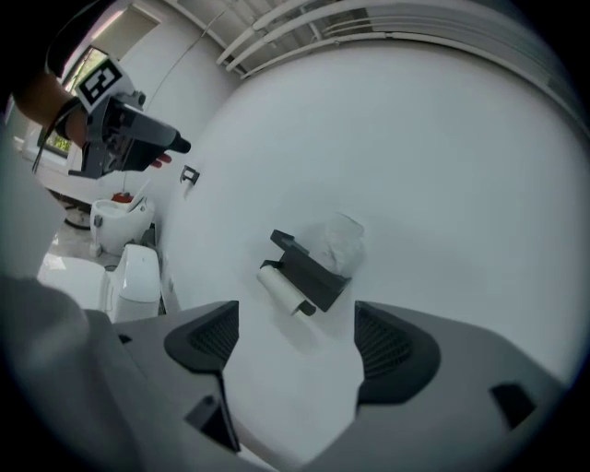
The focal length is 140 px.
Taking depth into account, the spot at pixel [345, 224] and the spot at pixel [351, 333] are 22.5 cm apart.
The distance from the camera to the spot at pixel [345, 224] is 24.0 cm.
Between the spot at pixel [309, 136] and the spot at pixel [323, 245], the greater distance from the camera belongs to the spot at pixel [309, 136].
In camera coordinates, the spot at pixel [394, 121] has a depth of 27.6 cm.
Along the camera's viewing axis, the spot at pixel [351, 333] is 23.7 cm out.
